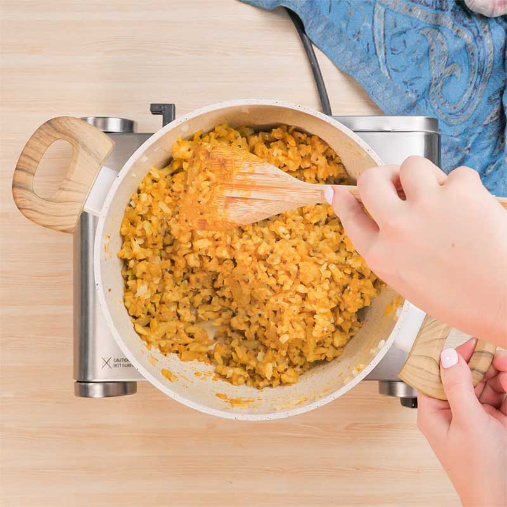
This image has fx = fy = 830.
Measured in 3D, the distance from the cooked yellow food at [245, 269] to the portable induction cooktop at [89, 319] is 11.8 centimeters.
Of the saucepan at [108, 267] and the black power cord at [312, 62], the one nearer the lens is the saucepan.
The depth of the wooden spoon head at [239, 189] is 53.5 centimeters.
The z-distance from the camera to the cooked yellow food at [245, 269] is 57.2 centimeters.
